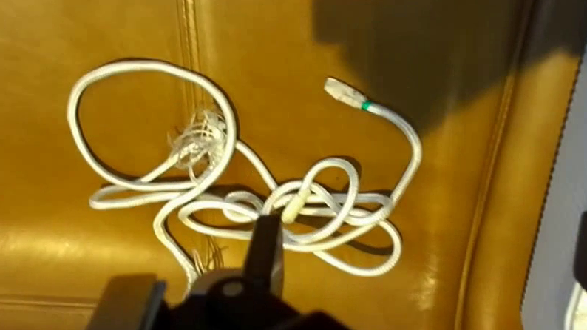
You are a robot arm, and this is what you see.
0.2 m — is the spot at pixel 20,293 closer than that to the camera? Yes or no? No
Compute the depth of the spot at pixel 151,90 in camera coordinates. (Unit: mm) 401 mm.
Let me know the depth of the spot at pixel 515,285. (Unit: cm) It's roughly 38.1 cm from the lens.
